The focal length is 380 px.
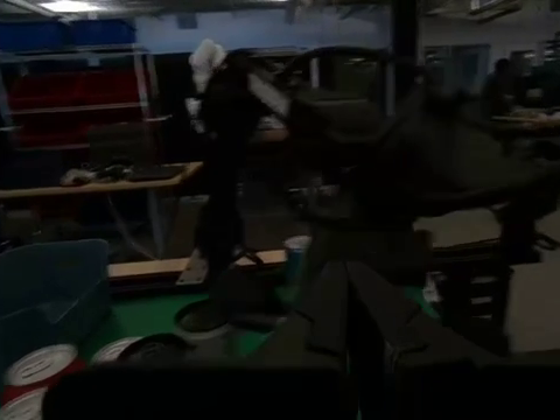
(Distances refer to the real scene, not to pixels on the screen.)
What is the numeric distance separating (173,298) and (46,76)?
3.71 m

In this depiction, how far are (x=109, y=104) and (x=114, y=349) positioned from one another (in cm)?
360.7

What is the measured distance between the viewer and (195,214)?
3.63 metres

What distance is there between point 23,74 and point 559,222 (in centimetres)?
504.5

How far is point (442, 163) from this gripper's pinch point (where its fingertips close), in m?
0.15

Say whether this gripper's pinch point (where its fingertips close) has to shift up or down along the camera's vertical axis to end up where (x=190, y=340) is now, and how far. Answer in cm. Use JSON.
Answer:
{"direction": "down", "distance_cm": 8.9}

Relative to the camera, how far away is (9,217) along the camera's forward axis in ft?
11.93

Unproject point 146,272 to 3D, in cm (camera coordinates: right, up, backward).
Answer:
(-28.1, -13.2, -81.5)

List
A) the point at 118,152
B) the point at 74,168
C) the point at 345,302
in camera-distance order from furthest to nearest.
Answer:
the point at 118,152 > the point at 74,168 > the point at 345,302

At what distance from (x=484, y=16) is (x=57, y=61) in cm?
476.7

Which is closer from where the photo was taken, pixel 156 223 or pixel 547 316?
pixel 547 316

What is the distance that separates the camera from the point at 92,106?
349.8 centimetres

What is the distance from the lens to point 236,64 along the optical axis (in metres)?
0.44

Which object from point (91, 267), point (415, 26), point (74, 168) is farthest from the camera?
point (74, 168)

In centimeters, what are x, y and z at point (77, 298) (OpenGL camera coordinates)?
(-36.9, -16.1, -71.0)

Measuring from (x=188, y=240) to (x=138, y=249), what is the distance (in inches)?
21.23

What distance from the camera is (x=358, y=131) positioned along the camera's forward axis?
29.0cm

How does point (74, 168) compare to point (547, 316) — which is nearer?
point (547, 316)

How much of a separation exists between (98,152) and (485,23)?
4.64 meters

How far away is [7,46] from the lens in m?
3.39

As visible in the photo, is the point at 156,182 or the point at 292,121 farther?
the point at 156,182

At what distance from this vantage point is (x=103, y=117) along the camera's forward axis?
11.618ft

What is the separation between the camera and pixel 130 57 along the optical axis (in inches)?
140.89

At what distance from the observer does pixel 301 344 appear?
2.40 inches

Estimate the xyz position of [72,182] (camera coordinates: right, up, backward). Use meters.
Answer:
(-1.281, 0.169, -2.418)

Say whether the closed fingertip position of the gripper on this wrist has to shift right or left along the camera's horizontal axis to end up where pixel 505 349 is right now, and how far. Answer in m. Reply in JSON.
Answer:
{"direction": "right", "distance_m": 0.314}

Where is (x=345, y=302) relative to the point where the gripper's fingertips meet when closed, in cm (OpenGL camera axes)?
(-0.3, 0.1, 3.0)
